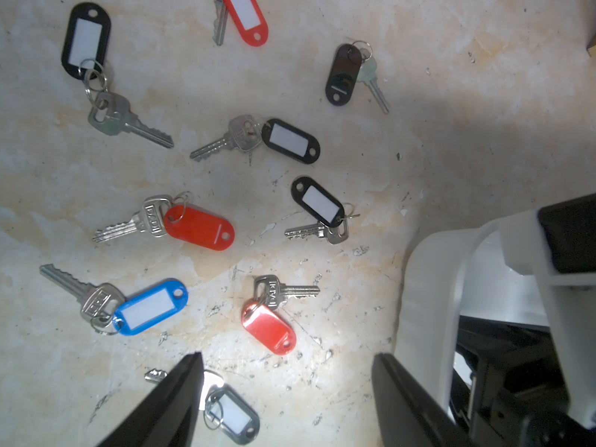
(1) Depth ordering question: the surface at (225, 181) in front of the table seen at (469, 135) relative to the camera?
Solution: yep
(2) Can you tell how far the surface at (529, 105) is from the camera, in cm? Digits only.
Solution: 26.1
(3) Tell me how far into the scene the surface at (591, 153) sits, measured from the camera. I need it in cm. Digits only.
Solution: 28.4
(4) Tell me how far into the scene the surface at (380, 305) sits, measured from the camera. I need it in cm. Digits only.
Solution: 21.5
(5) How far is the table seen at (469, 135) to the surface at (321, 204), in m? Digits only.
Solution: 0.165
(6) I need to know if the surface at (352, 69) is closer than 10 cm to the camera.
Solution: nope
